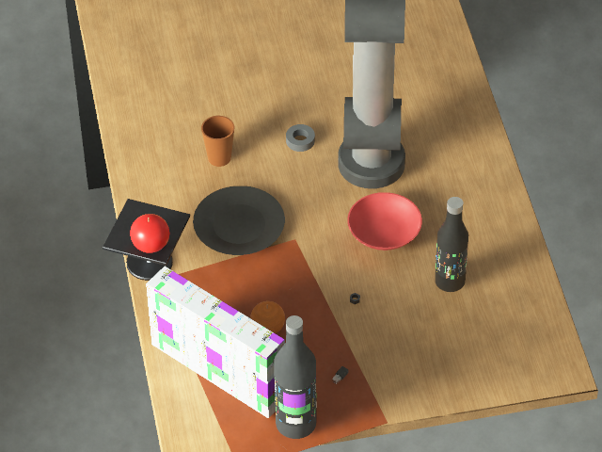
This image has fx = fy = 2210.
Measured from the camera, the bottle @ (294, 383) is 4.0 meters away.
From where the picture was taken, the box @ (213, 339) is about 4.1 meters away.
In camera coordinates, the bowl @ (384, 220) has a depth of 4.4 meters.
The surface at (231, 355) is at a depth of 4.1 meters.
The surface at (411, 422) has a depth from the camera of 4.1 meters.
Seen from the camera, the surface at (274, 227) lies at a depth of 4.4 meters.
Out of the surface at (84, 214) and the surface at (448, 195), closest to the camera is the surface at (448, 195).
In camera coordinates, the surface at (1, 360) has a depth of 5.4 meters.
